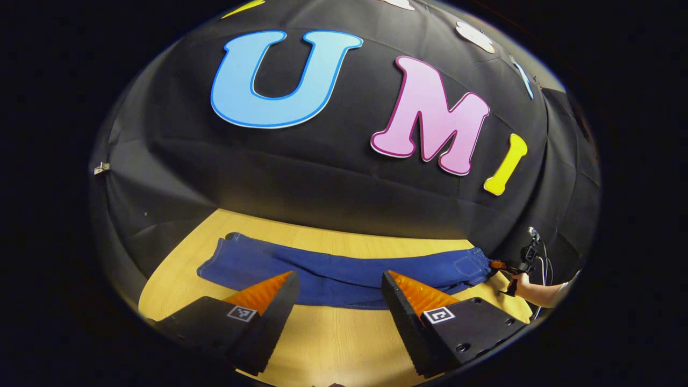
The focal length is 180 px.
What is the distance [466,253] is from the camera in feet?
1.90

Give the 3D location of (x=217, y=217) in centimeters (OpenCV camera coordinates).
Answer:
(-46.8, 8.3, 49.6)

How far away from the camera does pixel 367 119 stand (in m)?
0.34

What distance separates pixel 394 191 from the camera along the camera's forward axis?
1.566 ft

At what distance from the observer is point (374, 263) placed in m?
0.49

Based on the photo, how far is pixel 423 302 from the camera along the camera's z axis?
0.09 meters

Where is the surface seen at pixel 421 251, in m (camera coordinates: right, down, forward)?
(0.275, 0.234, 0.586)

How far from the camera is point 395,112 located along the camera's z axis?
33.2cm

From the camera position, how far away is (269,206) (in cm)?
49.5

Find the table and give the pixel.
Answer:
(344,344)

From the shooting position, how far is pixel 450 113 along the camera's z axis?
33.2cm

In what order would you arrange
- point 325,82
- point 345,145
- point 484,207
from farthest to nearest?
1. point 484,207
2. point 345,145
3. point 325,82

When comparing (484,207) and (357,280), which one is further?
(484,207)

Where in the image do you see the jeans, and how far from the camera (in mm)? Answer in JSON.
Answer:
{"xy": [344, 271], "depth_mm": 428}

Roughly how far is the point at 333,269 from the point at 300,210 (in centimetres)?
22.1

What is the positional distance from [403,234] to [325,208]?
0.32m

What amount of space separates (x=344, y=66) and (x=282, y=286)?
0.41 metres

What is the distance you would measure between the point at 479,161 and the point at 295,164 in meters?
0.55

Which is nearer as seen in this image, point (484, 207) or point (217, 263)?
point (217, 263)
